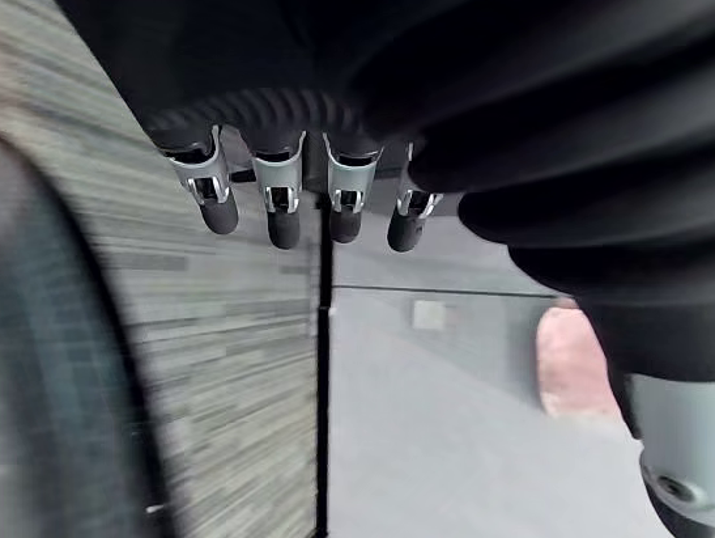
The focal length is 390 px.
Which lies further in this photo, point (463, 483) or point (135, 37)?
point (463, 483)

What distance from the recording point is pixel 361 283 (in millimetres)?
1184

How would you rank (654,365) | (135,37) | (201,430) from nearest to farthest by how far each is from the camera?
(135,37) → (654,365) → (201,430)

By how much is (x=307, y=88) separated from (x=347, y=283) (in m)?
1.129

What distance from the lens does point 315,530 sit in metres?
1.196

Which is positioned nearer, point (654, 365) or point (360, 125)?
point (360, 125)

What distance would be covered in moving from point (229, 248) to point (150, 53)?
0.893m

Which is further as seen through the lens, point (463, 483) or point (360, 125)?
point (463, 483)

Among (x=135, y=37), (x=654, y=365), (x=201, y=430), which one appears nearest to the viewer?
(x=135, y=37)

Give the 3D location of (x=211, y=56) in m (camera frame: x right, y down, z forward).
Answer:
(-0.028, -0.040, 0.078)

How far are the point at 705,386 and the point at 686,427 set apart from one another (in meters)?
0.021

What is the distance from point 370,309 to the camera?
116.3cm

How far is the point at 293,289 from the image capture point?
1.134 metres

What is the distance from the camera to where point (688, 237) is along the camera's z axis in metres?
0.074

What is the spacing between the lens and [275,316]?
1.063 meters

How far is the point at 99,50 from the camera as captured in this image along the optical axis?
0.080m

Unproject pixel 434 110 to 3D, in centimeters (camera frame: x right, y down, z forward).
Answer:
(1.3, -2.6, 6.6)

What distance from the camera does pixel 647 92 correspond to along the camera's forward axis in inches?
1.99

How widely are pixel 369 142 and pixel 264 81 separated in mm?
29

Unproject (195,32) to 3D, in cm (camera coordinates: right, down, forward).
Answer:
(-2.9, -4.2, 7.3)

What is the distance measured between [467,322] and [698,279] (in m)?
0.991

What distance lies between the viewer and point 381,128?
0.258 feet

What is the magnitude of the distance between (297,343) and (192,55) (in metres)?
1.105
